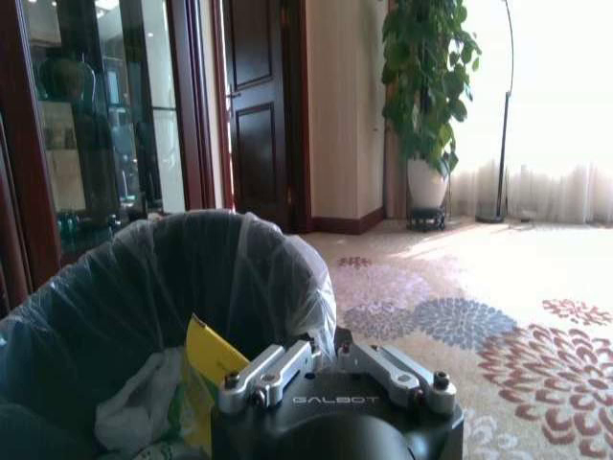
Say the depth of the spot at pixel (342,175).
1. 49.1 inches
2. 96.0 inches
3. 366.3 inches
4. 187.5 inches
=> 2.
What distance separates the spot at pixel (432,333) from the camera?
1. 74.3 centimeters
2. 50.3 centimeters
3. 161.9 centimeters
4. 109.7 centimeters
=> 4.
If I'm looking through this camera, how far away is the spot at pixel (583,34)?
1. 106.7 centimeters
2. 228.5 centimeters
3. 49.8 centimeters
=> 2.
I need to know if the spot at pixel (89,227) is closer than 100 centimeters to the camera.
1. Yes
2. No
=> 1.
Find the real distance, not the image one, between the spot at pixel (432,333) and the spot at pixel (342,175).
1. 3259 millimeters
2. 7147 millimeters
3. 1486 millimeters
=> 3.
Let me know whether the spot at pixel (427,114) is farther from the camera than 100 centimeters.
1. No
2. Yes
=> 2.
